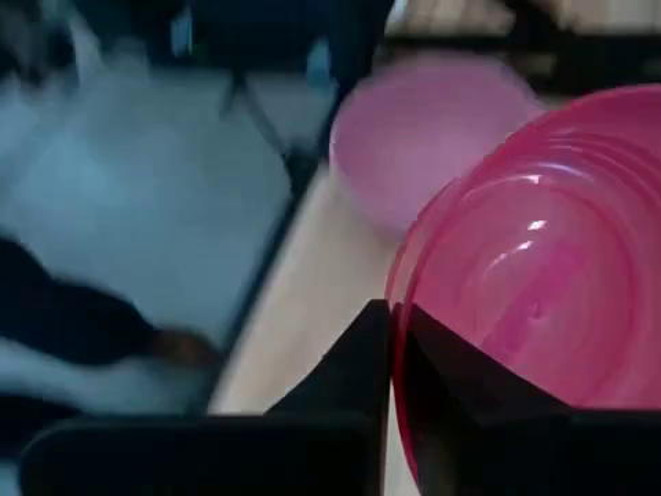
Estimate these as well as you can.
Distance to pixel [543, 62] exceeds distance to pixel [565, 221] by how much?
277 millimeters
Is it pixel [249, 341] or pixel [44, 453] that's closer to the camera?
pixel [44, 453]
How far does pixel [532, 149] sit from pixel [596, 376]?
73 millimeters
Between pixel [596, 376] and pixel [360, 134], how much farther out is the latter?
239 millimeters
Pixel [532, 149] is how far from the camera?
120 millimeters
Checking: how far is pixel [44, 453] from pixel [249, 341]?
332 millimeters
